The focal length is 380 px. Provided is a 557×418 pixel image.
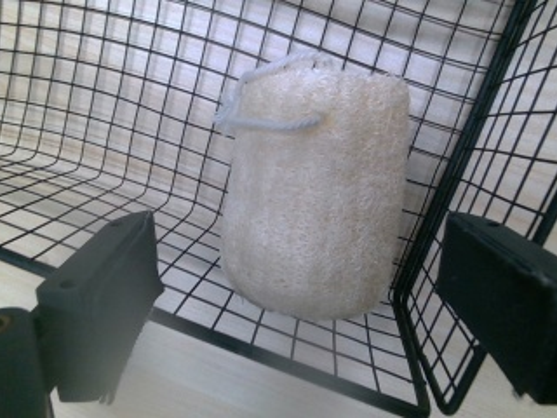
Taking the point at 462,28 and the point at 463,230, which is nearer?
the point at 463,230

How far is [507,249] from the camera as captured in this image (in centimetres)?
7.4

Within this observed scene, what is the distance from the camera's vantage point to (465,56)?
0.16m

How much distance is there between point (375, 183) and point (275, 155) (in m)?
0.03

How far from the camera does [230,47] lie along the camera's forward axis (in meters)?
0.17

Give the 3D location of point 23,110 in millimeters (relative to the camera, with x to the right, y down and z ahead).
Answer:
(-138, -53, 198)

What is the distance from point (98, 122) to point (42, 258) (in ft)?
0.29

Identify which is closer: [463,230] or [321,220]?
[463,230]

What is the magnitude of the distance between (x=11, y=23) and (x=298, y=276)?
0.20m

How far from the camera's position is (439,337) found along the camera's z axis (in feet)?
0.60

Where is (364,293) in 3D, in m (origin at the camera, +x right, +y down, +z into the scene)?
(0.028, 0.027, 0.124)

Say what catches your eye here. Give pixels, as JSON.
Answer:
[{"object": "black wire basket", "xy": [26, 105]}]

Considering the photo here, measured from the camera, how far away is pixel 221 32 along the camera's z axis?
0.560ft

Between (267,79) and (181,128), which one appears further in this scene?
(181,128)

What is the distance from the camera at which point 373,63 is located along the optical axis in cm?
16.3

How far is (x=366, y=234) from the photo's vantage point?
0.395 feet

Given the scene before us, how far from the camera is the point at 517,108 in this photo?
15.9 centimetres

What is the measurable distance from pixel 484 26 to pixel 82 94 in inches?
7.37
